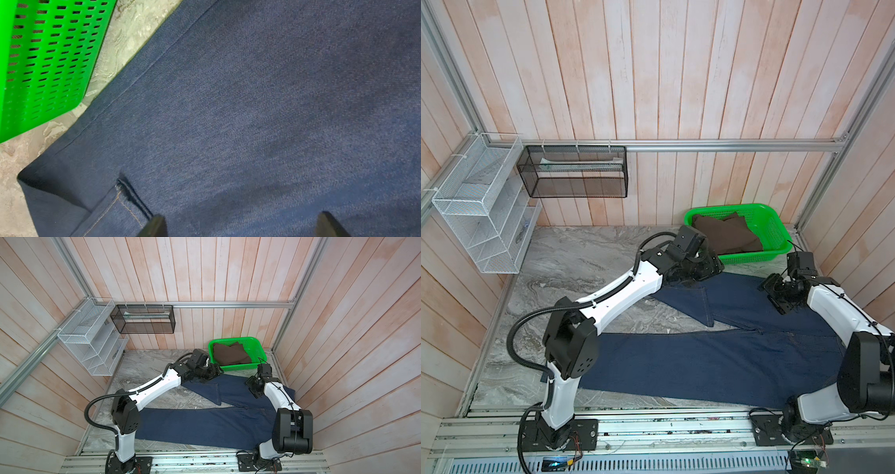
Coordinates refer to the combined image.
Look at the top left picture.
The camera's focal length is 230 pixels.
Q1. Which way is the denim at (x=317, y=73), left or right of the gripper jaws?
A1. right

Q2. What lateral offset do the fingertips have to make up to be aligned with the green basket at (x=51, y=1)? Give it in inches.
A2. 4.8 in left

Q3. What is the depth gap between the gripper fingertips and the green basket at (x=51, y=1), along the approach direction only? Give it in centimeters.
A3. 10.2 cm

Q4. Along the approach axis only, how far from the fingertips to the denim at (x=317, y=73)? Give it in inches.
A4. 2.9 in

